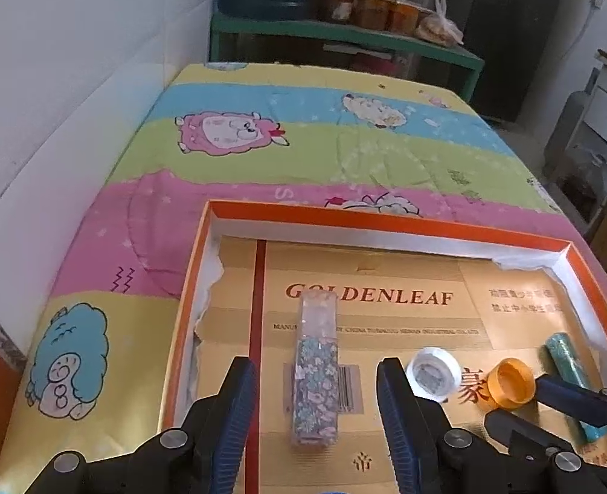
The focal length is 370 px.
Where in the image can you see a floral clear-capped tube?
(315, 371)

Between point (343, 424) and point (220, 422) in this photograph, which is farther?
point (343, 424)

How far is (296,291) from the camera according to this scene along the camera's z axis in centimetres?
22.7

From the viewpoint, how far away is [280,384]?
17.8cm

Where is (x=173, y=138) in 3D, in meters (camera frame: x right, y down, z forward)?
(-0.135, -0.113, 0.358)

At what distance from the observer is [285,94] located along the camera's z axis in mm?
478

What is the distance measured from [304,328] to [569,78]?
241.3 centimetres

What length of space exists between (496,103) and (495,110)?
0.178 feet

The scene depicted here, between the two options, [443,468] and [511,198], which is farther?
[511,198]

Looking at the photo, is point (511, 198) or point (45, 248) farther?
point (511, 198)

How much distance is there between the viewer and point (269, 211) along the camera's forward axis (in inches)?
9.55

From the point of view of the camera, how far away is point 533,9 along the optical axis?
152.4 centimetres

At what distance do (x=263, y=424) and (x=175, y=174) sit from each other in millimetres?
228

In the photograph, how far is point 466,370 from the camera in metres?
0.20

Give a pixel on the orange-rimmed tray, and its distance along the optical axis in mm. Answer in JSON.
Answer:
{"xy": [385, 218], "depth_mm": 248}

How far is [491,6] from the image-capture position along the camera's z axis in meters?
1.54

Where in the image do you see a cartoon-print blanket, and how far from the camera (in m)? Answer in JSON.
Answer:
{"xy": [326, 140], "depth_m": 0.388}

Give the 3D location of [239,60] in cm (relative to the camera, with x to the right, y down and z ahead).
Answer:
(-31.1, -89.3, 161.6)

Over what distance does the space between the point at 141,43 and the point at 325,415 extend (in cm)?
42.3

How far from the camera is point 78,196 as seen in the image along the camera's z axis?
25.6cm
